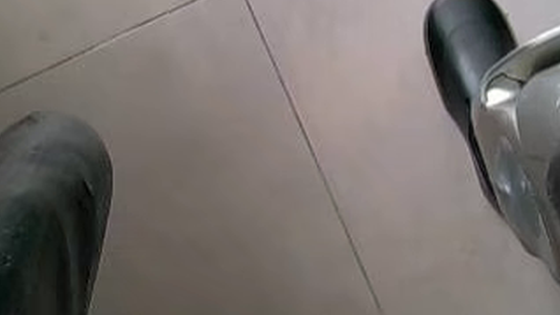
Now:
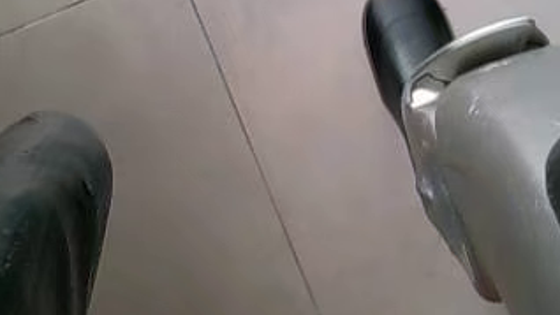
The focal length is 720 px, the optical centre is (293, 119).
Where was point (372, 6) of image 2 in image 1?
[433, 14]
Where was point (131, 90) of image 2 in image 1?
[197, 106]
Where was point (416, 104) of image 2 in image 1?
[491, 103]
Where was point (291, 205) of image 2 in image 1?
[356, 214]
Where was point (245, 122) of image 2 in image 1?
[309, 133]
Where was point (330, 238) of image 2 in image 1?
[395, 246]
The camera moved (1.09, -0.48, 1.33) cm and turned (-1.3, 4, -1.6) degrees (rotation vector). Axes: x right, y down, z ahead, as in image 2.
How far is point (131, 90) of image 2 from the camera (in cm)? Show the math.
In image 1: (197, 106)
Lens distortion: small
With the camera's turn undone = (197, 106) rotated by (1.3, -4, 1.6) degrees = (146, 86)
Parallax in x = 146 - 131 = 15 px
Pixels from centre = 146 - 293 = -147 px
Depth = (focal length × move right - pixels from centre × move ahead) / parallax = (720 × 1.09 - (-147) × 1.33) / 15 = (784.8 - (-195.51)) / 15 = 980.31 / 15 = 65.4 cm
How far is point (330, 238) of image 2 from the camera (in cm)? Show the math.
In image 1: (395, 246)
Lens distortion: small
With the camera's turn undone = (395, 246) rotated by (1.3, -4, 1.6) degrees = (341, 230)
Parallax in x = 341 - 330 = 11 px
Pixels from centre = 341 - 293 = 48 px
Depth = (focal length × move right - pixels from centre × move ahead) / parallax = (720 × 1.09 - 48 × 1.33) / 11 = (784.8 - 63.84) / 11 = 720.96 / 11 = 65.5 cm
